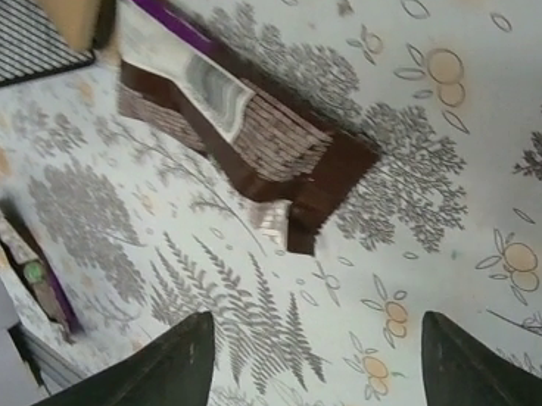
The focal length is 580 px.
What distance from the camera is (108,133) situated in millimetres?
321

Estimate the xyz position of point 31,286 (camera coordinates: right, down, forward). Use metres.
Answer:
(-0.204, 0.072, 0.508)

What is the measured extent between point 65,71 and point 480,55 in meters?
0.20

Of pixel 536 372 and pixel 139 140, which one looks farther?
pixel 139 140

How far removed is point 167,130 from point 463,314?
14.4 centimetres

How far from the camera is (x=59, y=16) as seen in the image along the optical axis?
273 mm

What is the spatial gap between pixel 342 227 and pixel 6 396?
2.162 ft

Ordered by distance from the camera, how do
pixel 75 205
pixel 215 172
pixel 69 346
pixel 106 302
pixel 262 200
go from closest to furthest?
pixel 262 200
pixel 215 172
pixel 75 205
pixel 106 302
pixel 69 346

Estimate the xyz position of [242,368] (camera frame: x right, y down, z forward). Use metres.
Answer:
(-0.016, 0.095, 0.327)

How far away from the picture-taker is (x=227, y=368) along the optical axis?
13.43 inches

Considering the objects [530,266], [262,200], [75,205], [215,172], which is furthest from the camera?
[75,205]

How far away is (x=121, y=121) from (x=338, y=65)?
153mm

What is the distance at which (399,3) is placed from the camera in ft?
0.53

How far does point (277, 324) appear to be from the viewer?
27.9 centimetres

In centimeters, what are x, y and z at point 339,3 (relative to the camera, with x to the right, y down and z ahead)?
(2.1, -6.0, 17.8)

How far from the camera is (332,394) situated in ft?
0.89

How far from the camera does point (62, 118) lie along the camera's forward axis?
355mm

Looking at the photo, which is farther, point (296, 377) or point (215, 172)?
point (296, 377)

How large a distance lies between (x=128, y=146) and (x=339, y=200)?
0.475 ft

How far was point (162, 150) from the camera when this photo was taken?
0.29 m

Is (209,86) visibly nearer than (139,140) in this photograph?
Yes

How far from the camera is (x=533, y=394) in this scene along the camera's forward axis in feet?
0.28

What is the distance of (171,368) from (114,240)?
0.938 feet
